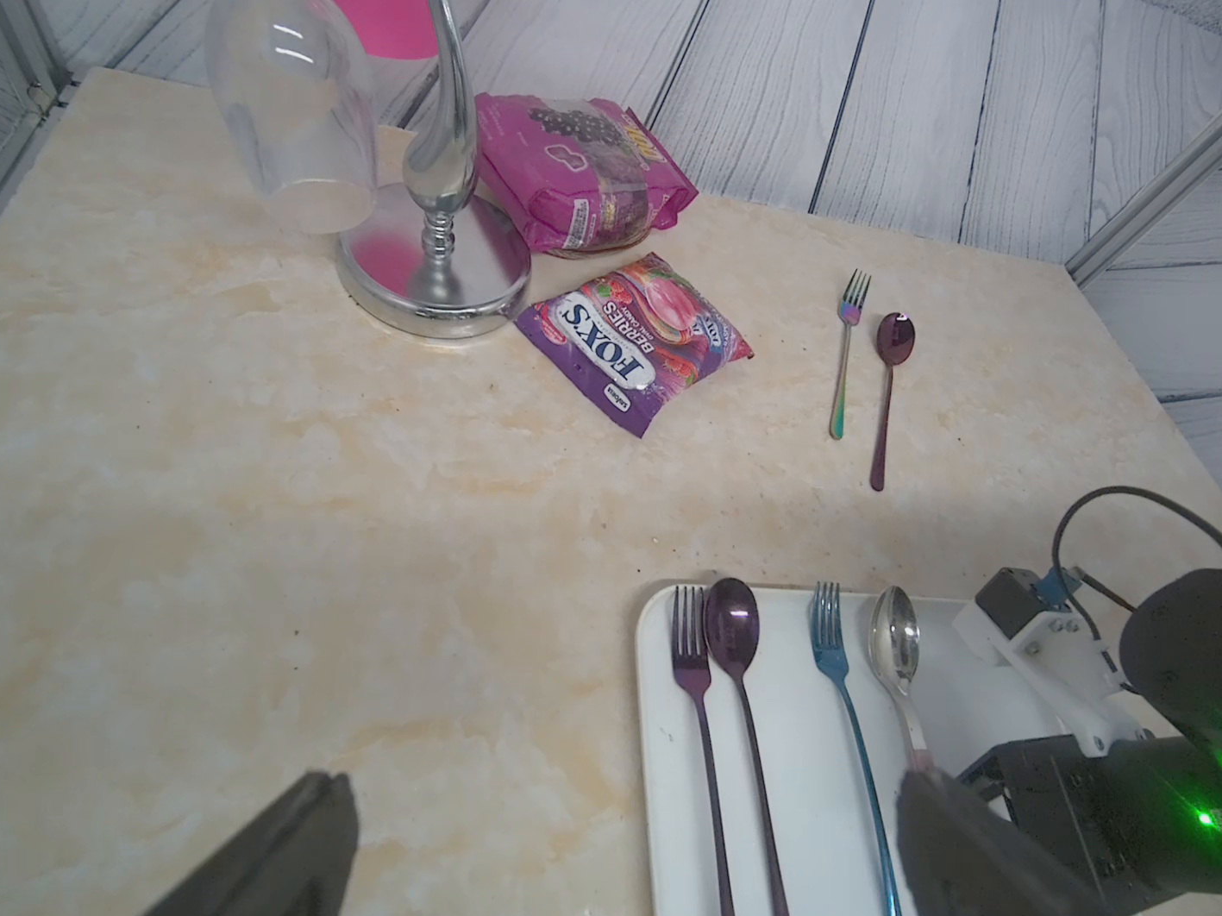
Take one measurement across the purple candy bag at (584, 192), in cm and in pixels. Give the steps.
Physical size ≈ 13.2 cm
Endpoints: (582, 252), (588, 101)
Size in the image = √((588 - 582)² + (252 - 101)²) = 151 px
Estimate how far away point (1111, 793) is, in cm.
25.7
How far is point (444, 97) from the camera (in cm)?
34.3
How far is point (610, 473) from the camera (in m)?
0.400
